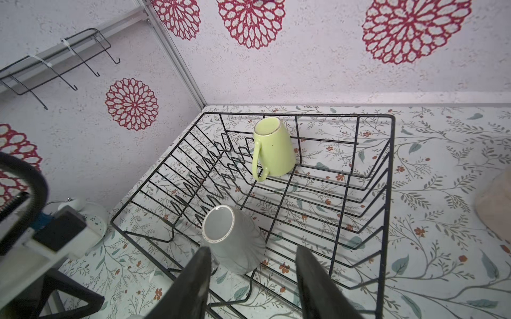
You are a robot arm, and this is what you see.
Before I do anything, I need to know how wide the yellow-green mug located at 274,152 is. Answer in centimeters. 8.1
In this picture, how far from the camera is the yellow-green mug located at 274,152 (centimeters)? 35.8
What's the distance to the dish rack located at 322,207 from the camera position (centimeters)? 35.2
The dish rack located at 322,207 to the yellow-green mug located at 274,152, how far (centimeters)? 13.9
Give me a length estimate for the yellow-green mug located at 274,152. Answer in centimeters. 11.9
